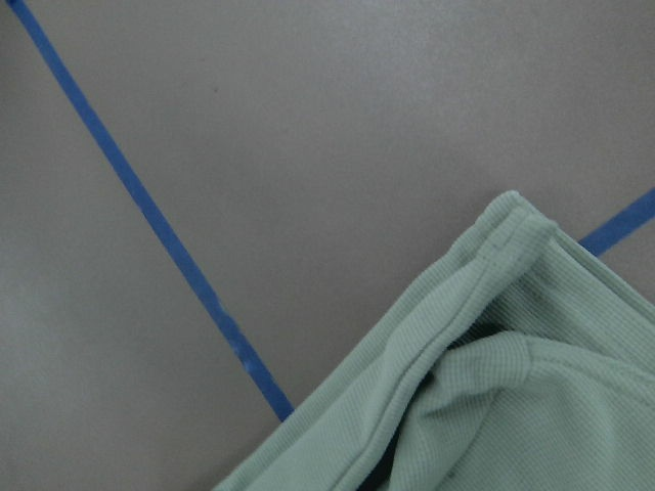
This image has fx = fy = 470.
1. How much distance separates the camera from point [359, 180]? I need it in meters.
approx. 0.235m
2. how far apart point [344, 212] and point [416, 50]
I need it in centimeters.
approx. 8.6cm
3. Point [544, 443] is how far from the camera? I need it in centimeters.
approx. 19.7cm
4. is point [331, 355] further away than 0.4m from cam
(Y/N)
N
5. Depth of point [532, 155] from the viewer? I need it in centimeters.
approx. 21.2cm
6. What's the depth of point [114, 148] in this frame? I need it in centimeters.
approx. 28.1cm
